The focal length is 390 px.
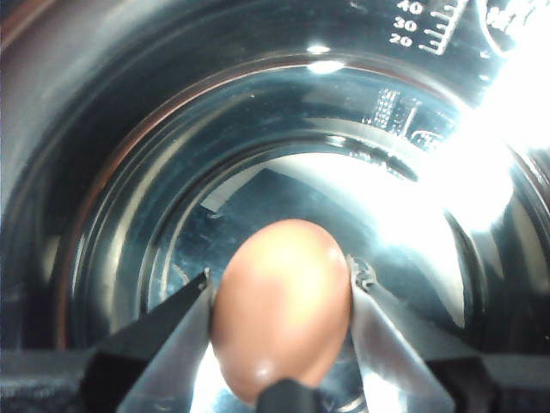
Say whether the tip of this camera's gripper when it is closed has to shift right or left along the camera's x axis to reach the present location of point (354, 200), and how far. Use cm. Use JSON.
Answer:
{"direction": "right", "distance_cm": 3.2}

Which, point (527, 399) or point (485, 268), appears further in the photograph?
point (485, 268)

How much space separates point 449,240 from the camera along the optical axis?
0.523 ft

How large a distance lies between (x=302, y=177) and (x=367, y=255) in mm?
45

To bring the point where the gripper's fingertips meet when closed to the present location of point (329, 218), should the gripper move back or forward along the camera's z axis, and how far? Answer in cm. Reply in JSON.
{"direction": "forward", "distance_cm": 3.7}

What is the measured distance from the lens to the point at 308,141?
6.65 inches

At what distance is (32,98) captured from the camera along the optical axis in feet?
0.339

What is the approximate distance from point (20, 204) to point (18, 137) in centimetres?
2.1

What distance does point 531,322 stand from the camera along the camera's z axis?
12.2 centimetres

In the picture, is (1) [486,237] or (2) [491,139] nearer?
(2) [491,139]

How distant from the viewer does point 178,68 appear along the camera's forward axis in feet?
0.416

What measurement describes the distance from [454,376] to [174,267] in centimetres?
12.4

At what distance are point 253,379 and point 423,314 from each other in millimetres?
83

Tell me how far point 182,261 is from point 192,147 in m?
0.051

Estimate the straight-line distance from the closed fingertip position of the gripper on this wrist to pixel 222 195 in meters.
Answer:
0.057

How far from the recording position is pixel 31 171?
0.113m

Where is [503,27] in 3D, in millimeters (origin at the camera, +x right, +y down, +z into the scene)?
(51, -41, 90)

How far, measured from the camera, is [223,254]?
0.171 m

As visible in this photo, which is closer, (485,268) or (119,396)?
(119,396)

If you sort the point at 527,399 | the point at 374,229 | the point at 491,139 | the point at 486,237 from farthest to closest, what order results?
the point at 374,229, the point at 486,237, the point at 491,139, the point at 527,399

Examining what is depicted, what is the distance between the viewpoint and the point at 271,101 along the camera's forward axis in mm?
152

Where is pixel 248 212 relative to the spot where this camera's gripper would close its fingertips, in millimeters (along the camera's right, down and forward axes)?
(-15, -22, 40)

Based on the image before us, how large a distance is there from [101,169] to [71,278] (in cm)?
4.1

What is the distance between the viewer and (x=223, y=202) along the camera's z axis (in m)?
0.174

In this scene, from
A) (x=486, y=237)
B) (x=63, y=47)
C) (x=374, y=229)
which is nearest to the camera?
(x=63, y=47)

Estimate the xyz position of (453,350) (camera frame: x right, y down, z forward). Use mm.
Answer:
(37, 31, 84)

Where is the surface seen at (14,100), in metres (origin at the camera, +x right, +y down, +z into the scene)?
(-0.068, -0.027, 0.099)
